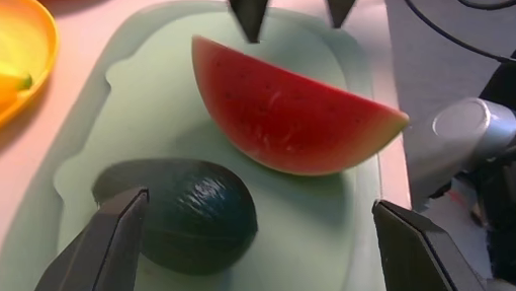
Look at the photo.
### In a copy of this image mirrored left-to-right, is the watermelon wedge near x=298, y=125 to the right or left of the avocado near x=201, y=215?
left

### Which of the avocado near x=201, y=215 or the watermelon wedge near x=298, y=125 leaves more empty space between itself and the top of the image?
the avocado

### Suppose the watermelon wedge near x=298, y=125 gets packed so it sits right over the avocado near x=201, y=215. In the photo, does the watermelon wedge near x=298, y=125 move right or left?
left

